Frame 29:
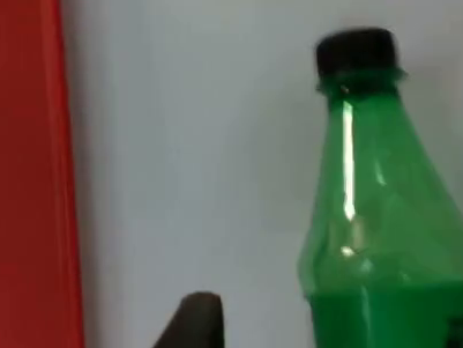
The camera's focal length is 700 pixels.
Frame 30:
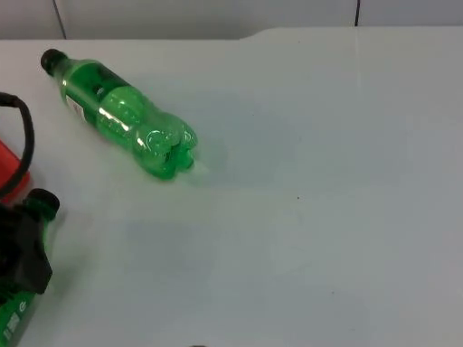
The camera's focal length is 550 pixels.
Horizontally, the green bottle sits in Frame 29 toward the right.
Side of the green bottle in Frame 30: left.
